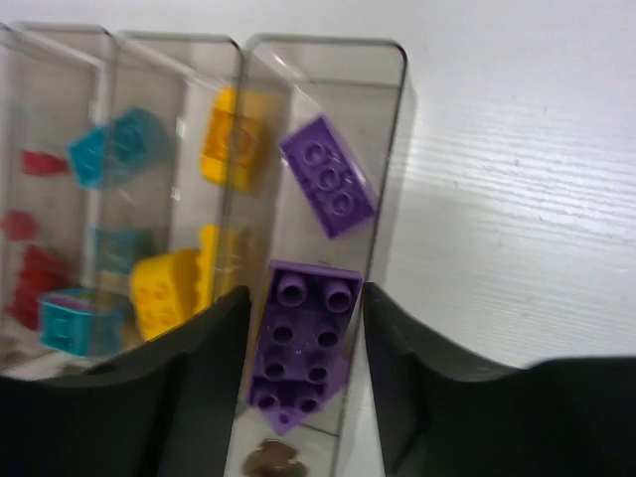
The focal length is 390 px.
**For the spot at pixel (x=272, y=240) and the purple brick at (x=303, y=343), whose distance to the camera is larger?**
spot at pixel (x=272, y=240)

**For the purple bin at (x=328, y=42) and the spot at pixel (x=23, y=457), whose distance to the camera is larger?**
purple bin at (x=328, y=42)

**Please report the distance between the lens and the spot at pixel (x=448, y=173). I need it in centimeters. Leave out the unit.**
21.8

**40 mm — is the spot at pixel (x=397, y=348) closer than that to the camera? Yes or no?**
No.

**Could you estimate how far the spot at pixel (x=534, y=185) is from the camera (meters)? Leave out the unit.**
0.206

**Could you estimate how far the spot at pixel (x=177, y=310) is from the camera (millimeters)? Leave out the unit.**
233

